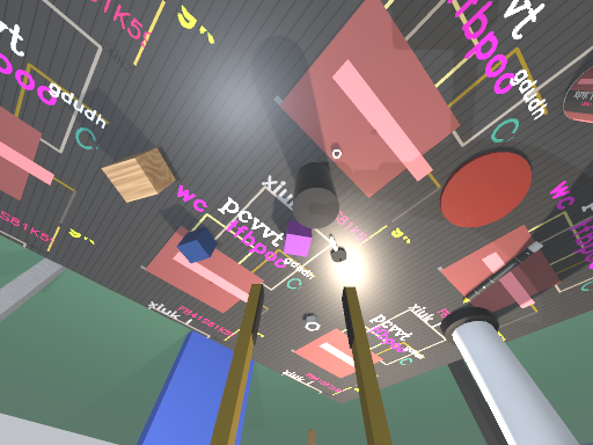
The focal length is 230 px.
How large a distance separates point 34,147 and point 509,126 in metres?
0.552

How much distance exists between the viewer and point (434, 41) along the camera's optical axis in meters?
0.215

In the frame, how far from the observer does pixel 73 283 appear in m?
1.402

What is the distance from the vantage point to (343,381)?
56.4 cm

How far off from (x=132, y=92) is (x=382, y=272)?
0.403m

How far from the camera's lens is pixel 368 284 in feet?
1.265

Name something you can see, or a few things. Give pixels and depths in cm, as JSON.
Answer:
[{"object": "block", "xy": [297, 239], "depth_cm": 30.0}, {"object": "key", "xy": [337, 252], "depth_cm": 34.6}, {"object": "cylinder", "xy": [315, 196], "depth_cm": 21.9}, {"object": "cube", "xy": [140, 175], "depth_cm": 25.0}, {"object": "coaster", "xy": [485, 189], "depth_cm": 28.7}, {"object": "nut", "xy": [312, 325], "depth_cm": 44.1}]

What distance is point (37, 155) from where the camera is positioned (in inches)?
11.24

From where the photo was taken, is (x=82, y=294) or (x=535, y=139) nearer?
(x=535, y=139)

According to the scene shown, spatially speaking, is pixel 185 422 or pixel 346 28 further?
pixel 185 422

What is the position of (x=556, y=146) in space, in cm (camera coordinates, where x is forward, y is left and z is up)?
(26.1, -29.5, 8.6)

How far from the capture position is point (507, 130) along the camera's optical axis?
0.254 meters

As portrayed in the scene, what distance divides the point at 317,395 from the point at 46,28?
260.9cm

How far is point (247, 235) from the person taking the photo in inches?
13.40

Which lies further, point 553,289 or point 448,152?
point 553,289

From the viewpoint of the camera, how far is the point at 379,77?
0.231 metres

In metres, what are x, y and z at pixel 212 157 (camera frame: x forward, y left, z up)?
(0.280, 0.102, 0.079)

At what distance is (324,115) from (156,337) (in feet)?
6.622
